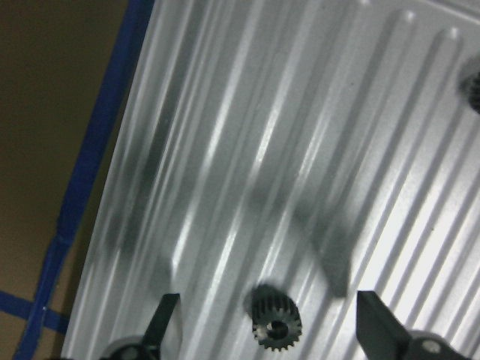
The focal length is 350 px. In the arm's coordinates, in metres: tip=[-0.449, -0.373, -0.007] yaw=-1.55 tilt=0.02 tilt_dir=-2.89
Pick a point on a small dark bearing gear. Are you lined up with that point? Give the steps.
Small dark bearing gear: at (277, 319)
Going straight down, the gripper lands at: (267, 305)
Offset right in the picture ≈ 0.003 m
Offset up in the picture ≈ 0.000 m
Picture right, in the arm's axes = (cos(yaw), sin(yaw)) = (cos(-1.55), sin(-1.55)) = (0.021, -1.000)
Picture up, in the arm's axes = (-sin(yaw), cos(yaw)) = (1.000, 0.021)
Move = offset right × picture right + offset up × picture up = 0.003 × (0.021, -1.000) + 0.000 × (1.000, 0.021) = (0.000, -0.003) m
New position = tip + move = (-0.449, -0.373) + (0.000, -0.003) = (-0.449, -0.376) m
Distance to move = √(0.000² + (-0.003)²) = 0.003 m
Lined up (within 0.02 m)? 0.003 < 0.02, so yes
